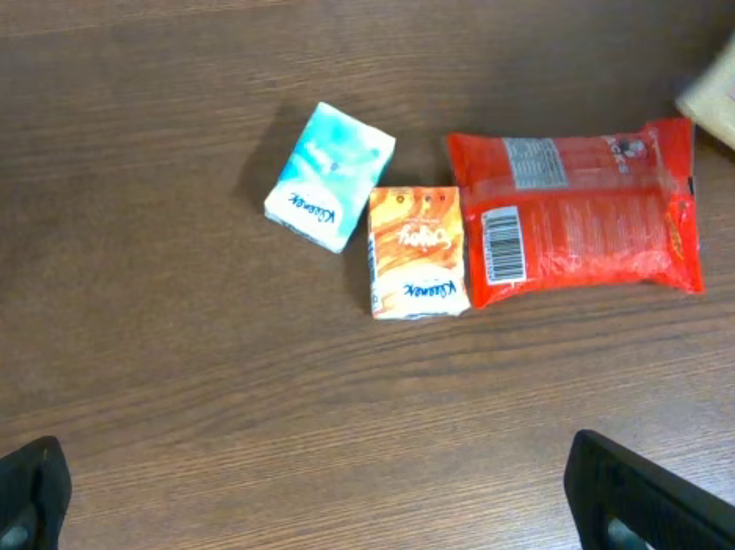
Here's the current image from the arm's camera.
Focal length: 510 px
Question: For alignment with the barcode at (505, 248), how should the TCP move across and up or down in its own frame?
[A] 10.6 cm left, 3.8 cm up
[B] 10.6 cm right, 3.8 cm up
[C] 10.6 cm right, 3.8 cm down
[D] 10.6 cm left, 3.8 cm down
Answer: C

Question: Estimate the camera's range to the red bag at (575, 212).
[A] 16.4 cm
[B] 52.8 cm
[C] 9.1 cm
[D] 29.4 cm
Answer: D

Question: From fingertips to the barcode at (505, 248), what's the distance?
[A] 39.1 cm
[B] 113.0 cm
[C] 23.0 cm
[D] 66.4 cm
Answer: C

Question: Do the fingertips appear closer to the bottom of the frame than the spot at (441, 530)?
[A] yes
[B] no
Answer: B

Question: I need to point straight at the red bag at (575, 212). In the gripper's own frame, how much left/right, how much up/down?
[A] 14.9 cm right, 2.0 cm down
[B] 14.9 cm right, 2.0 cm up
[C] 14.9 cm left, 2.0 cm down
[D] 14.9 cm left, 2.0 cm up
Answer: A

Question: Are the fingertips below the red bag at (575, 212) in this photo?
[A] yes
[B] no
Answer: A

